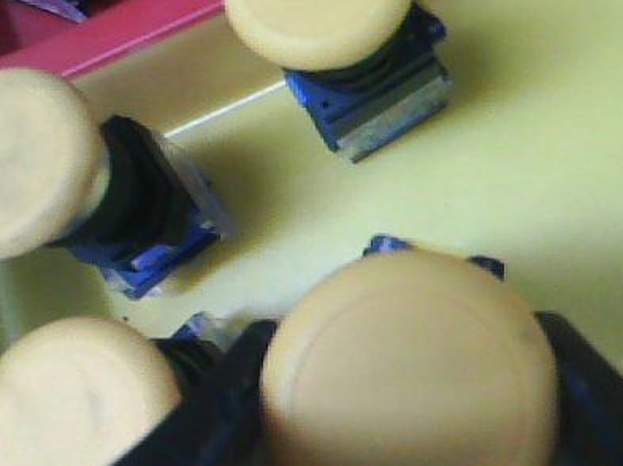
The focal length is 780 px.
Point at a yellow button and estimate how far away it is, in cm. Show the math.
Location: (411, 378)
Opposite edges: (264, 411), (556, 400)
Size in the image = sqrt((556 - 264)^2 + (411 - 400)^2) = 292 px
Actual size: about 3.4 cm
Distance = focal length * actual size / size in the image = 780 * 3.4 / 292 = 9.1 cm
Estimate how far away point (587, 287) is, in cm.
20.3
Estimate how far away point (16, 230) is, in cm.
14.7
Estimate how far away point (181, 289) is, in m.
0.217
